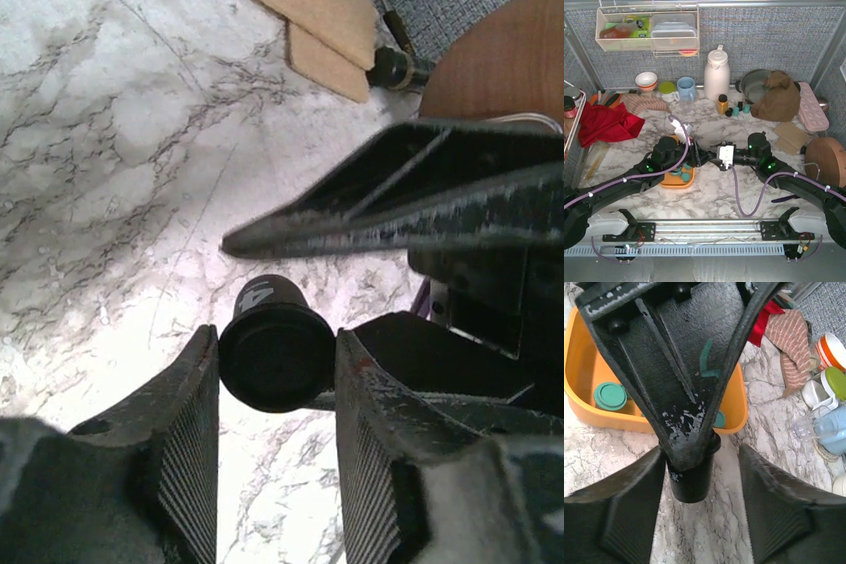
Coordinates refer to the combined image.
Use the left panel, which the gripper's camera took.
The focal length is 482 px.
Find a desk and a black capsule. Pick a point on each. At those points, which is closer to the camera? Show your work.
Desk: pixel (79, 170), depth ~ 31.1 cm
Black capsule: pixel (276, 366), depth ~ 14.5 cm
Comparison: 14.5 < 31.1
Answer: black capsule
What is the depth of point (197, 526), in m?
0.096
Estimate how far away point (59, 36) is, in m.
0.329
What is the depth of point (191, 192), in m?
0.358
